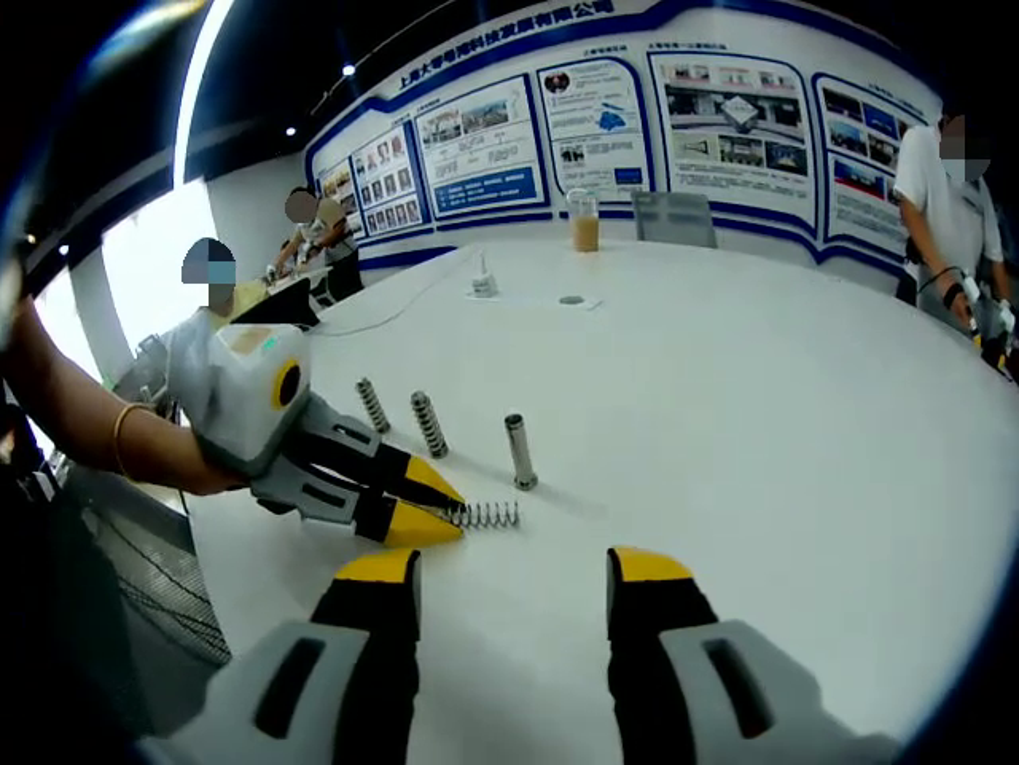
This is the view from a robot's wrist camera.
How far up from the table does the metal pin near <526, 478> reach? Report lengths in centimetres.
5.7 cm
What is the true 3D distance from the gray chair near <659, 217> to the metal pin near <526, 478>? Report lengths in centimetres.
168.7 cm
